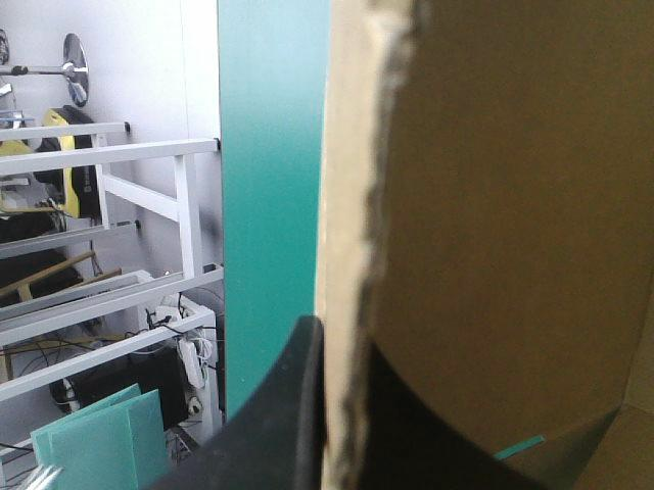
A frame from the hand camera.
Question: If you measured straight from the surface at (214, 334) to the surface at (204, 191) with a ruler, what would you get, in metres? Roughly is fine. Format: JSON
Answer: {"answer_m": 0.78}

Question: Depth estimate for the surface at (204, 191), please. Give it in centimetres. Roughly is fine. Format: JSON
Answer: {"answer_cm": 277}

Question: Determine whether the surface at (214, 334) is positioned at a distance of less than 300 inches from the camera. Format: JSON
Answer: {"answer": true}

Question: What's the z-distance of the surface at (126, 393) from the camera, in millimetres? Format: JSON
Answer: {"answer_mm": 1959}

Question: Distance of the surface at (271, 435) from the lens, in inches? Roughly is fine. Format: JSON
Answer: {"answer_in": 3}

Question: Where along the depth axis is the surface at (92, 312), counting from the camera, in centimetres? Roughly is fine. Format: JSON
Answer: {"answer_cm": 236}

